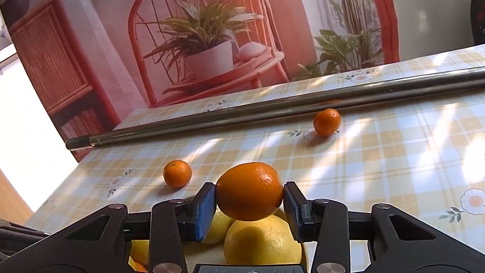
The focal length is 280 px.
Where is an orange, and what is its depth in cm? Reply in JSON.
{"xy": [249, 191], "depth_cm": 13.1}
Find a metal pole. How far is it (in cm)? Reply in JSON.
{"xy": [468, 79], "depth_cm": 29.0}
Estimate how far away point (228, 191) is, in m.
0.13
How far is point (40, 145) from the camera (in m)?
1.05
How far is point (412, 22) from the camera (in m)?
1.17
